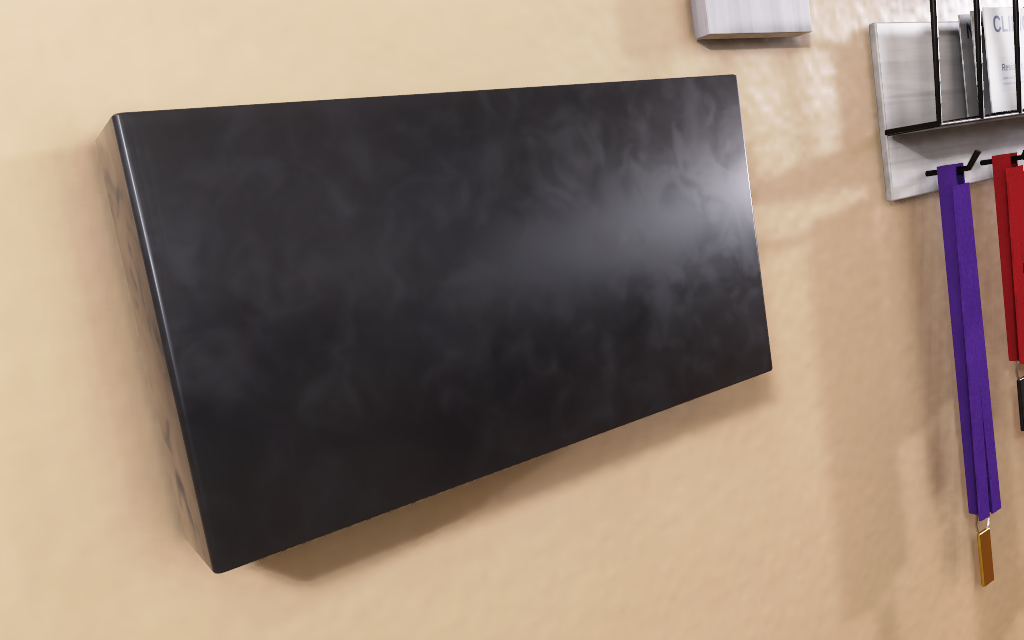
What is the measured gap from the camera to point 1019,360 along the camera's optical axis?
870mm

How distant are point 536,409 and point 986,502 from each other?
608mm

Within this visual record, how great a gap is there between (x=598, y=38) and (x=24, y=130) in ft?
1.25

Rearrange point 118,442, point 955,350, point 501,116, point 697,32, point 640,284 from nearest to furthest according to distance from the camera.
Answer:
point 118,442, point 501,116, point 640,284, point 697,32, point 955,350

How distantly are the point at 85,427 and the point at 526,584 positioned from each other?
30.6 centimetres

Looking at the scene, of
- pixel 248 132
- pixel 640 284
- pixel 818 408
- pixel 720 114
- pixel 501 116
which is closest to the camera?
pixel 248 132

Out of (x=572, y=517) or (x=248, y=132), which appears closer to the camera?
(x=248, y=132)

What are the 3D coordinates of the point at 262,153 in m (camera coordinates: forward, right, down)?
(0.390, -0.121, -0.081)

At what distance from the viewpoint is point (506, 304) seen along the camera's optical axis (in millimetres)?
469

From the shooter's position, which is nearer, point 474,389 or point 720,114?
point 474,389

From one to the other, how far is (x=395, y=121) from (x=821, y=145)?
1.540 ft

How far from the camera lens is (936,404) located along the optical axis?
85.5 centimetres

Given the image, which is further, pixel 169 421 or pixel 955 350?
pixel 955 350

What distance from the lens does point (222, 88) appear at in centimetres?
44.7

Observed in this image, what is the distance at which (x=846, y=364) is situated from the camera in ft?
2.52

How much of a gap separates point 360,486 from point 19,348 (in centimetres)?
18.1

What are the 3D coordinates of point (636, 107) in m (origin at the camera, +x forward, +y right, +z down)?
(0.521, 0.081, -0.138)

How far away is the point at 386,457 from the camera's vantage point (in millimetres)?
429

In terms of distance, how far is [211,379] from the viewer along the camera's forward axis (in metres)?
0.38

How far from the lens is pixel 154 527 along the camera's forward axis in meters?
0.43

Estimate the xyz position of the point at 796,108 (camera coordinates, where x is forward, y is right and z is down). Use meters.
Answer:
(0.719, 0.255, -0.189)

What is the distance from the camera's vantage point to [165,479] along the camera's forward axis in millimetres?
435

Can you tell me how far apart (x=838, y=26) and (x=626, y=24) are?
0.27 metres
